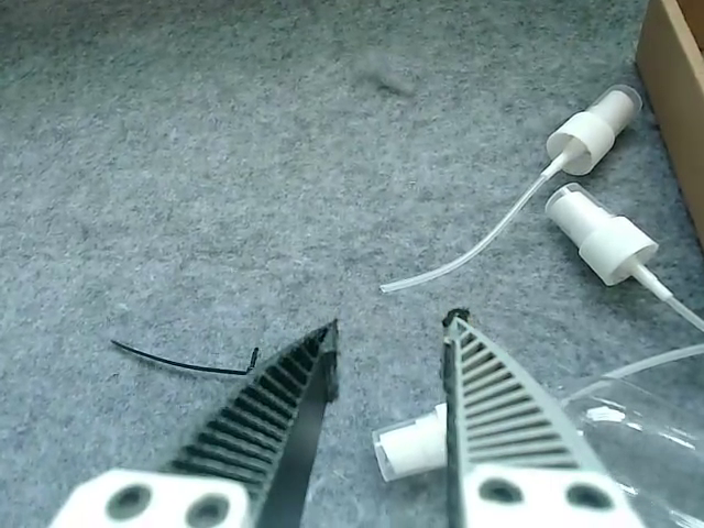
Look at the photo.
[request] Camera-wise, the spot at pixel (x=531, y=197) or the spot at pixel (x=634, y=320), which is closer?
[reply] the spot at pixel (x=634, y=320)
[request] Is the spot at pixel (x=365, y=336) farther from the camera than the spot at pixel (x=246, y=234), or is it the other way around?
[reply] the spot at pixel (x=246, y=234)
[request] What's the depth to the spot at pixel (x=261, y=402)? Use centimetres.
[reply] around 10.4 cm
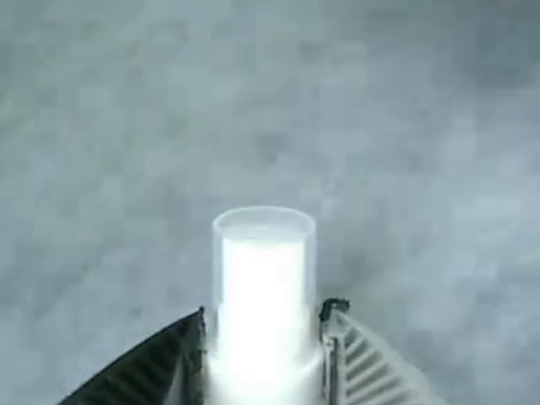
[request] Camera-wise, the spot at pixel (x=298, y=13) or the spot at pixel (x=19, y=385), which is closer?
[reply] the spot at pixel (x=298, y=13)
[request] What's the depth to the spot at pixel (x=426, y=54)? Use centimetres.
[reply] around 12.7 cm
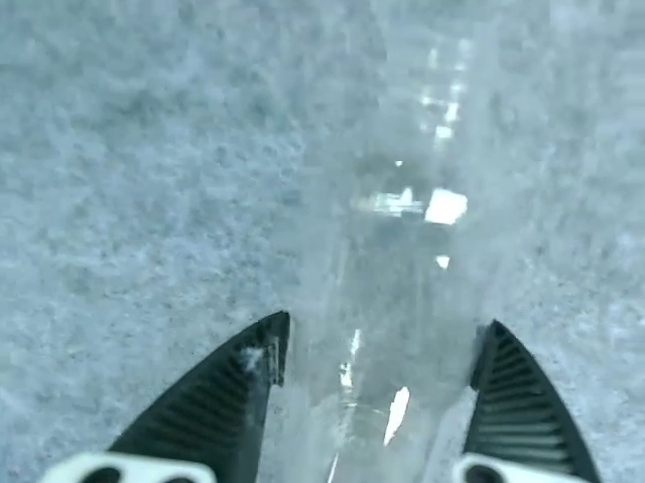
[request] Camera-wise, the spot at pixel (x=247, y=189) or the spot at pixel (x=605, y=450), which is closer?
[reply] the spot at pixel (x=247, y=189)
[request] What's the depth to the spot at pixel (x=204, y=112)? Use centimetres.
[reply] around 10.7 cm
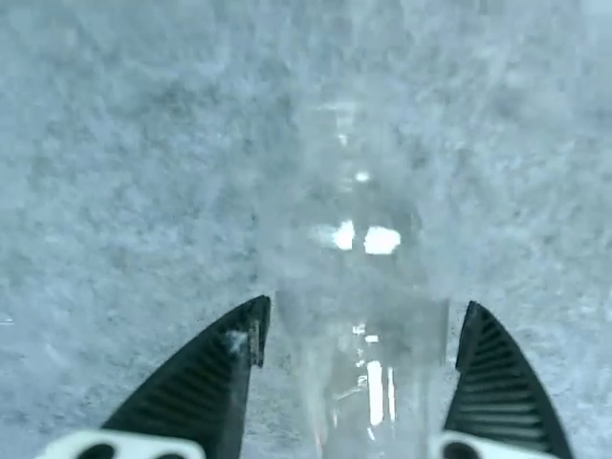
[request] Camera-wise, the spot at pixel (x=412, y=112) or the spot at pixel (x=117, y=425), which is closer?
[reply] the spot at pixel (x=117, y=425)
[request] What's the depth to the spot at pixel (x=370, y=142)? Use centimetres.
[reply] around 10.7 cm
